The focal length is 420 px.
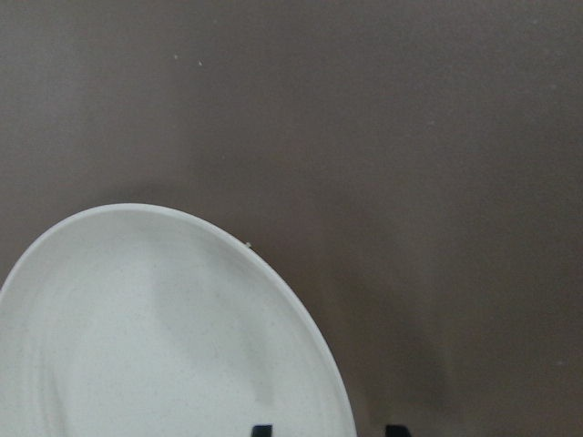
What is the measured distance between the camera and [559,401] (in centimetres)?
14.9

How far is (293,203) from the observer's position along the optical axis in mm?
183

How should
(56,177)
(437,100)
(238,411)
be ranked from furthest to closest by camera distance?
(56,177), (238,411), (437,100)

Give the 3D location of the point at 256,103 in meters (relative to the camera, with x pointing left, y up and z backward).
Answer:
(0.016, 0.051, -0.188)

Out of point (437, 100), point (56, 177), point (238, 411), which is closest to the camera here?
point (437, 100)

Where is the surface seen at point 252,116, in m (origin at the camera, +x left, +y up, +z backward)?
(0.017, 0.045, -0.189)

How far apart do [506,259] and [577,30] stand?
83 mm

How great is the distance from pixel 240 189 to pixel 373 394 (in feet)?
0.343

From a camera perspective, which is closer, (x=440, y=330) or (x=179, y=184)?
(x=440, y=330)

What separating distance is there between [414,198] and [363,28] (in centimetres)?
7.2

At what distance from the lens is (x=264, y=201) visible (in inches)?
7.38

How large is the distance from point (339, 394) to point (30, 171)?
20.8cm

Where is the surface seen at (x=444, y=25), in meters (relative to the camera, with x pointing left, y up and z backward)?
(-0.058, 0.073, -0.159)

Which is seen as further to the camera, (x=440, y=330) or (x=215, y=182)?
(x=215, y=182)

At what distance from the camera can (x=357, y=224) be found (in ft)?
0.566

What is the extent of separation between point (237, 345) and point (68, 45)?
183mm

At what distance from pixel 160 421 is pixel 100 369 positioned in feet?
0.142

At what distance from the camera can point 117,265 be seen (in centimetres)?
20.9

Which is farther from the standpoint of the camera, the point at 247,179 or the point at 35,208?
the point at 35,208

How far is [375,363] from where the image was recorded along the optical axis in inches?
6.75

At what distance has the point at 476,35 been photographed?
6.13 inches

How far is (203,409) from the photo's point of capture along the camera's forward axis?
0.195 meters

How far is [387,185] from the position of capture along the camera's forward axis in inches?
6.63
